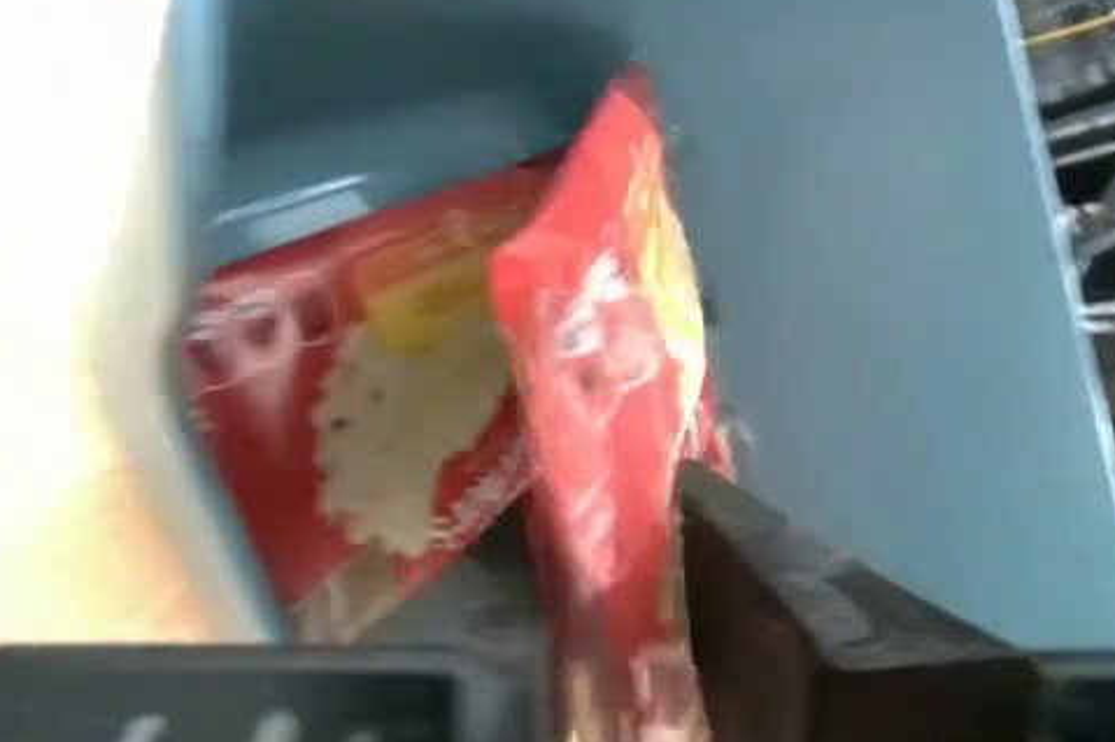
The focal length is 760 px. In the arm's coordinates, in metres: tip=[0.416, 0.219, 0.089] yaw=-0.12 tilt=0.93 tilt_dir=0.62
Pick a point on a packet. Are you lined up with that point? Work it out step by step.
Packet: at (354, 405)
Going straight down, the gripper lands at: (336, 522)
Gap right in the image ≈ -0.018 m (measured parallel to the ground, though from here the point appears right of the landing spot)
Gap up in the image ≈ 0.019 m
Image right, in the arm's axes = (cos(yaw), sin(yaw)) = (cos(-0.12), sin(-0.12)) = (0.993, -0.120)
Image up, in the arm's axes = (-sin(yaw), cos(yaw)) = (0.120, 0.993)
Move = gap right × image right + gap up × image up = -0.018 × (0.993, -0.120) + 0.019 × (0.120, 0.993) = (-0.016, 0.021) m
New position = tip + move = (0.416, 0.219) + (-0.016, 0.021) = (0.400, 0.240) m
Distance to move = √((-0.016)² + 0.021²) = 0.026 m
Lined up (within 0.02 m)? 0.026 ≥ 0.02, so no
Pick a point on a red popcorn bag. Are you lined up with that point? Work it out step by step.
Red popcorn bag: at (592, 270)
Going straight down, the gripper lands at: (336, 522)
Gap right in the image ≈ -0.025 m (measured parallel to the ground, though from here the point appears right of the landing spot)
Gap up in the image ≈ 0.024 m
Image right, in the arm's axes = (cos(yaw), sin(yaw)) = (cos(-0.12), sin(-0.12)) = (0.993, -0.120)
Image up, in the arm's axes = (-sin(yaw), cos(yaw)) = (0.120, 0.993)
Move = gap right × image right + gap up × image up = -0.025 × (0.993, -0.120) + 0.024 × (0.120, 0.993) = (-0.022, 0.027) m
New position = tip + move = (0.416, 0.219) + (-0.022, 0.027) = (0.394, 0.246) m
Distance to move = √((-0.022)² + 0.027²) = 0.035 m
Lined up (within 0.02 m)? 0.035 ≥ 0.02, so no
